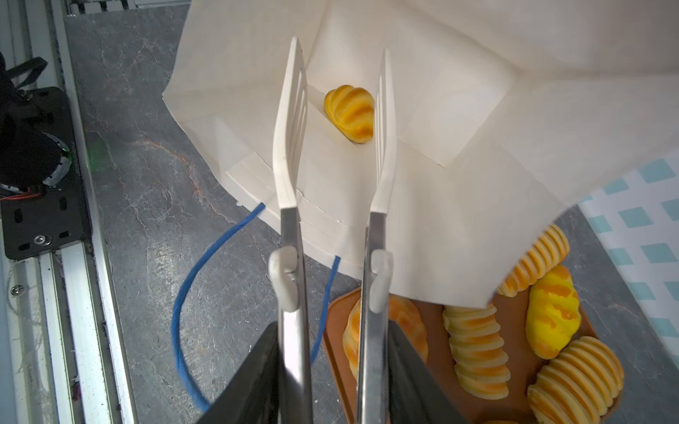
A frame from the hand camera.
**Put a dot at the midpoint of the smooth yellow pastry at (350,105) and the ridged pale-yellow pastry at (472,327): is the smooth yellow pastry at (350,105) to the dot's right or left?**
left

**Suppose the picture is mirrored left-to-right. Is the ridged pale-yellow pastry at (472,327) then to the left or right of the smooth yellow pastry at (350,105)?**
left

